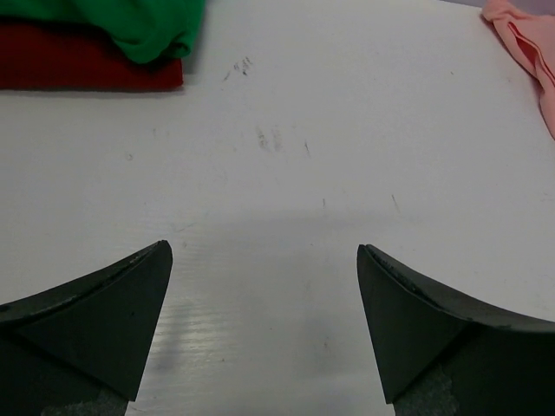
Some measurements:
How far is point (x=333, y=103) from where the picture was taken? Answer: The depth of point (x=333, y=103) is 32.4 cm.
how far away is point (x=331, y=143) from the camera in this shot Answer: The estimated depth of point (x=331, y=143) from the camera is 30.0 cm.
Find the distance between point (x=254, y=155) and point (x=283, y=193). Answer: The straight-line distance between point (x=254, y=155) and point (x=283, y=193) is 4.1 cm.
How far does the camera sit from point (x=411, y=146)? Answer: The range from the camera to point (x=411, y=146) is 31.9 cm.
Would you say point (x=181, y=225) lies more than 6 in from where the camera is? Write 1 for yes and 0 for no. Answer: 1
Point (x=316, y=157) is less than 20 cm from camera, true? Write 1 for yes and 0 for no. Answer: 0
